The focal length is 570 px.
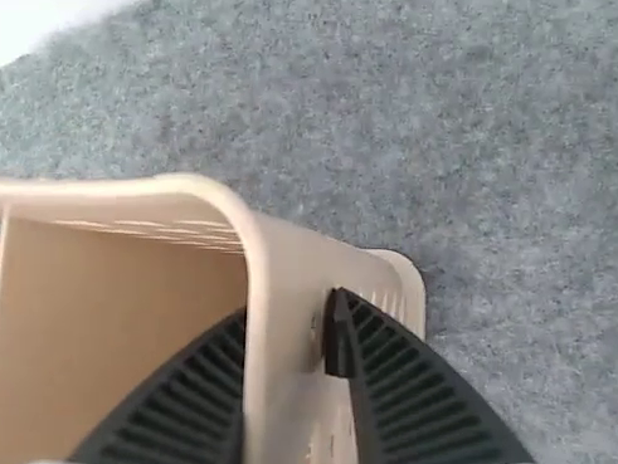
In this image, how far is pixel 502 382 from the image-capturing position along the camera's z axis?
0.704 ft

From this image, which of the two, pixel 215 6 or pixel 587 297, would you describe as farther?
pixel 215 6

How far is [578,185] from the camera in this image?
212 millimetres

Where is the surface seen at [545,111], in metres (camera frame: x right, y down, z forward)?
(0.093, -0.047, 0.219)

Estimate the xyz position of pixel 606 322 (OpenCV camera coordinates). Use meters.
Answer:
(0.107, 0.033, 0.204)

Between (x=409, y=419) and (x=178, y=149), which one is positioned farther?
(x=178, y=149)

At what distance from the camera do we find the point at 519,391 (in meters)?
0.212

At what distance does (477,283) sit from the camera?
0.727ft

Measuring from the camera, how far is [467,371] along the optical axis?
220 mm

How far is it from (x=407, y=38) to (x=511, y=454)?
0.198 metres

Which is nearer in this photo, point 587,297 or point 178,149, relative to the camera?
point 587,297

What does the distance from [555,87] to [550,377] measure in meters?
0.111

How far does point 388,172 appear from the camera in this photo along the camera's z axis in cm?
24.0

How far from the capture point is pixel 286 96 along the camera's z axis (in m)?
0.262

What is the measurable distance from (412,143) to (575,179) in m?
0.065

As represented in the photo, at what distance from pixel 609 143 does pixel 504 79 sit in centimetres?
4.8

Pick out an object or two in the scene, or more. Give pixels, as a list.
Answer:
- basket (103,312)

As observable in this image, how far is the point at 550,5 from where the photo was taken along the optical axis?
8.78 inches
